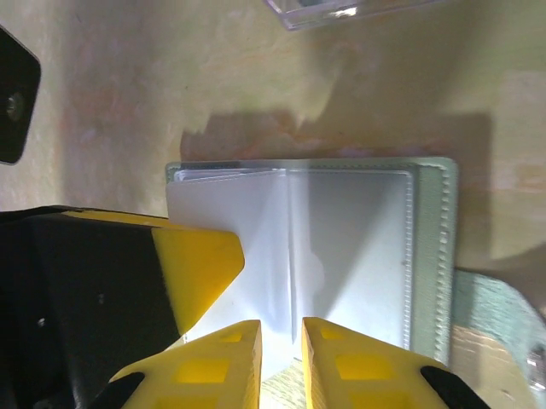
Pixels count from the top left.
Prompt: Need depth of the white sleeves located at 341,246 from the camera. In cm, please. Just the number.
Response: 13.9

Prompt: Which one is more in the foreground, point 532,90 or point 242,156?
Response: point 532,90

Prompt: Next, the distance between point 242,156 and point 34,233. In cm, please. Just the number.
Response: 10.2

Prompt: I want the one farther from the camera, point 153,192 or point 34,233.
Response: point 153,192

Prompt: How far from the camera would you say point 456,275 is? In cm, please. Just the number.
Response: 11.9

